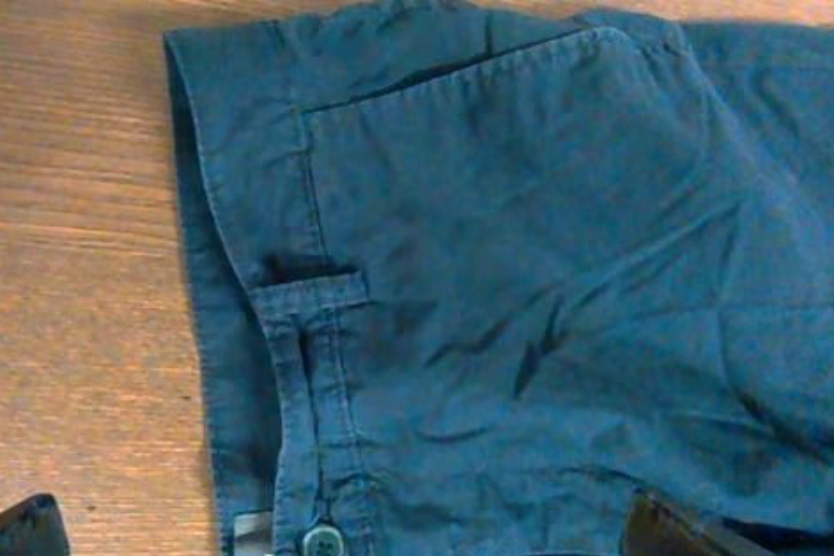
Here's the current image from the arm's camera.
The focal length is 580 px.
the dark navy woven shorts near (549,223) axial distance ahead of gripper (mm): 167
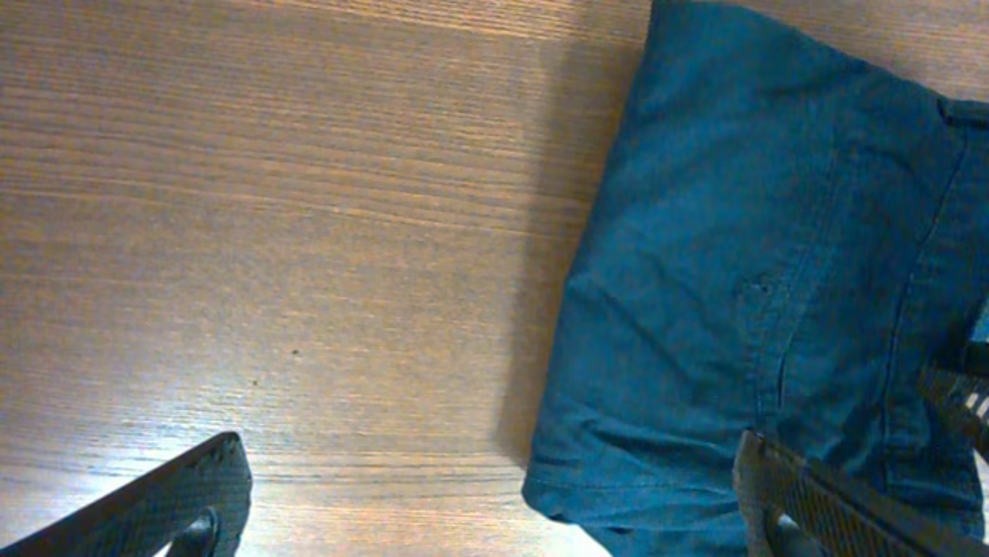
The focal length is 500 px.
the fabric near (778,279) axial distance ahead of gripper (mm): 155
